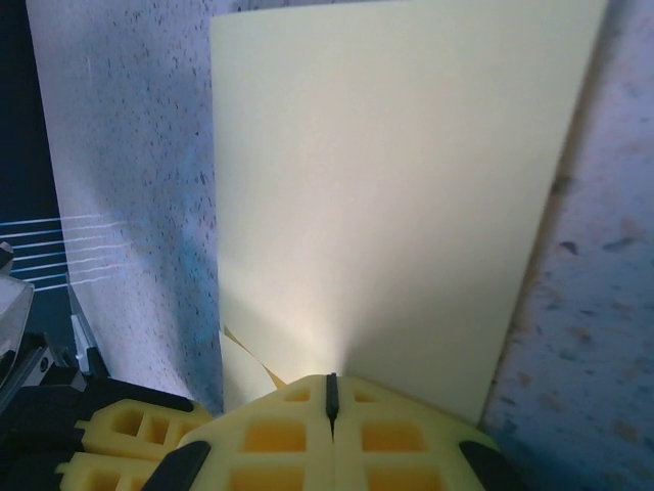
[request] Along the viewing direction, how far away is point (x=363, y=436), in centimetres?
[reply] 6.7 centimetres.
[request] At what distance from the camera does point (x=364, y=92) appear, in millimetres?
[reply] 77 millimetres.
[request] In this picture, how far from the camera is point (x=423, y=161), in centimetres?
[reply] 6.8 centimetres.
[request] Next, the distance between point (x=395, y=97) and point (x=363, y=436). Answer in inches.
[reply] 2.3 inches.
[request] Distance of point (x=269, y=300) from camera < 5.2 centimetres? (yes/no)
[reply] No.
